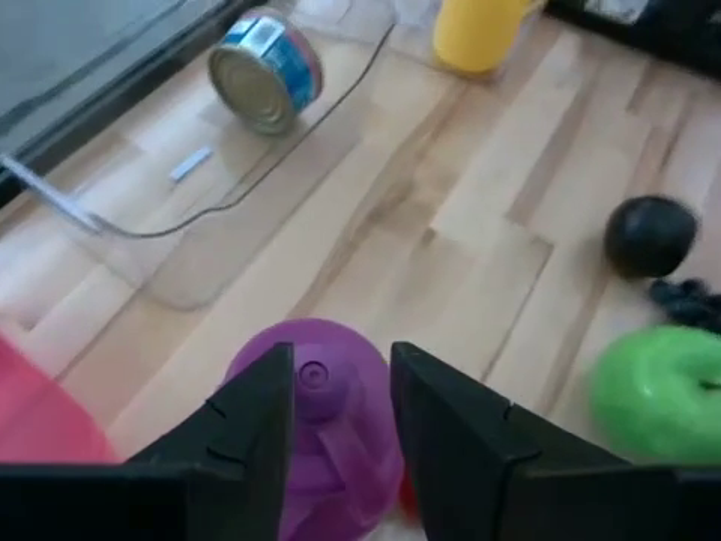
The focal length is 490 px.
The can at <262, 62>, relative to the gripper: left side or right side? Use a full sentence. The side of the gripper that the can at <262, 62> is on is the left.
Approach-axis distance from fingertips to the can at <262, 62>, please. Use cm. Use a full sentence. The gripper's remaining advance to be level with the can at <262, 62> is 27.5 cm.
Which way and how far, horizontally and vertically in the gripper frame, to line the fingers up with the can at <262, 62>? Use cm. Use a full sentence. To line the gripper up with the can at <262, 62> in its own frame, it should move 3.9 cm left and 7.9 cm up.
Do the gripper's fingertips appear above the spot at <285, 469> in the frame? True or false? True.
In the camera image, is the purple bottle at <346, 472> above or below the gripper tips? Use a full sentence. In the camera image, the purple bottle at <346, 472> is below the gripper tips.
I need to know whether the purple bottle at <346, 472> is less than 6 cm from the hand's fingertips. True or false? true
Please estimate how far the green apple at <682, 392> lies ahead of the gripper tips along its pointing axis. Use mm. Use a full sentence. The green apple at <682, 392> lies ahead of the gripper tips, along the gripper axis, by 115 mm.
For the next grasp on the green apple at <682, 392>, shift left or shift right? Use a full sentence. To grasp the green apple at <682, 392>, the jaws have to slide right.
